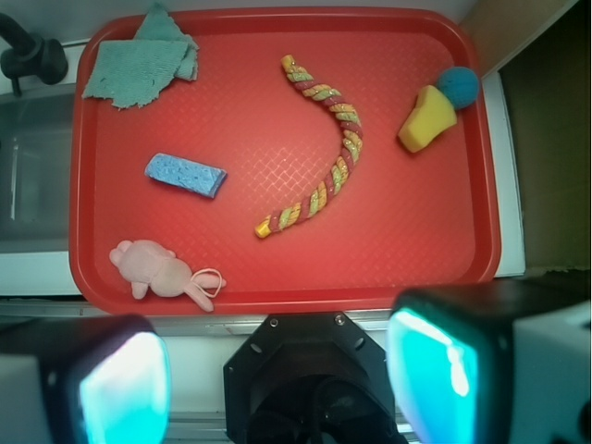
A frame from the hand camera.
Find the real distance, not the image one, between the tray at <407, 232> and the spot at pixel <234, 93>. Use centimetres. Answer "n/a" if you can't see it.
Approximately 21.6 centimeters.
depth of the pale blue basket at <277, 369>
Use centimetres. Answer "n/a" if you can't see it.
n/a
